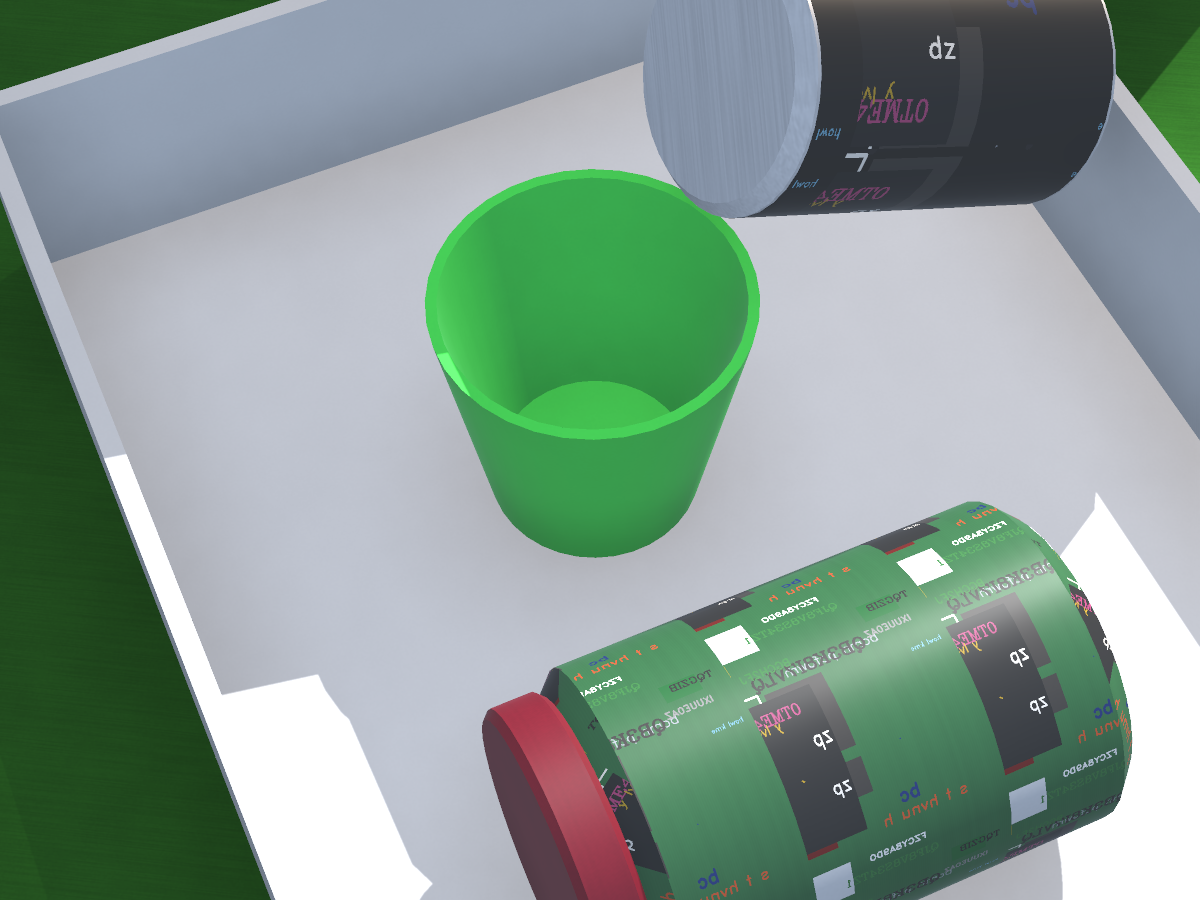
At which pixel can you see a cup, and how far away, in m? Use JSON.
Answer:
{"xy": [592, 350], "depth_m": 0.649}

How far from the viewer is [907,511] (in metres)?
0.64

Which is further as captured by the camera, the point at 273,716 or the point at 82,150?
the point at 82,150

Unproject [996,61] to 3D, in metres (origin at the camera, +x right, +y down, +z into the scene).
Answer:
(0.102, -0.100, 0.576)

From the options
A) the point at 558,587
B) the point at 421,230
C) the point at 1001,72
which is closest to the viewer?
the point at 1001,72

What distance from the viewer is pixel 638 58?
2.393 ft

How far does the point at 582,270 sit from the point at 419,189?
0.10 m

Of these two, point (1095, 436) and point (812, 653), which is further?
point (1095, 436)

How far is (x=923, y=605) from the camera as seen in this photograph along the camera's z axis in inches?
20.68

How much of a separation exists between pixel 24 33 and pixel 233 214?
0.11 metres

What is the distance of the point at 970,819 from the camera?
0.52m

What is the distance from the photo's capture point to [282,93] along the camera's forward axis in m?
0.67

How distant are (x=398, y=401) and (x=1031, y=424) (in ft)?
0.61

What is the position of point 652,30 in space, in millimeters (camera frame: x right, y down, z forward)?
(14, -112, 594)

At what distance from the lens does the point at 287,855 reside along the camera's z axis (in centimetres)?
58.3

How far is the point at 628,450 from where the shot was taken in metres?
0.56

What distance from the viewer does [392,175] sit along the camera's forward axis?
706 mm

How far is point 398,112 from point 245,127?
0.05m
